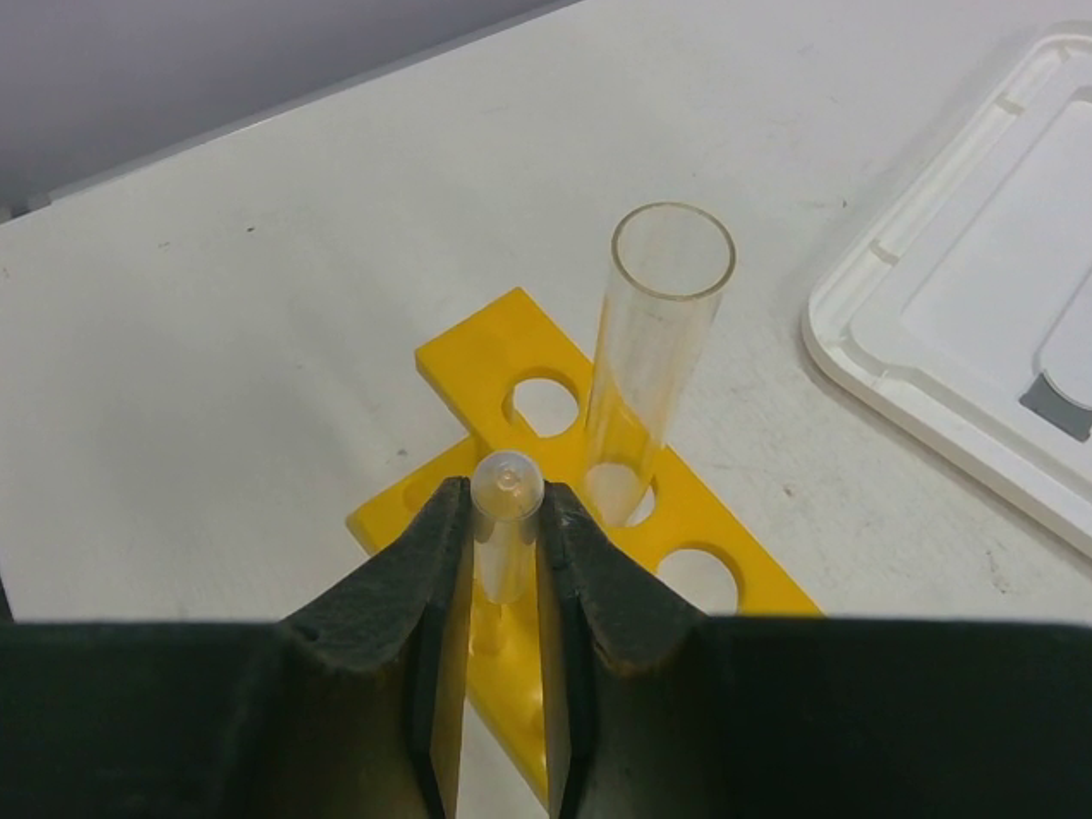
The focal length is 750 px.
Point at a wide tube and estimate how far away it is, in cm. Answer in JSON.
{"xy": [673, 253], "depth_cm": 11.3}
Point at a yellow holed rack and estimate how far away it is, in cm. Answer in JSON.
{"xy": [507, 347], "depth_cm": 21.2}
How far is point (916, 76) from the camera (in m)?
0.407
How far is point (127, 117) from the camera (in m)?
0.404
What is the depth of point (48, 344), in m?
0.316
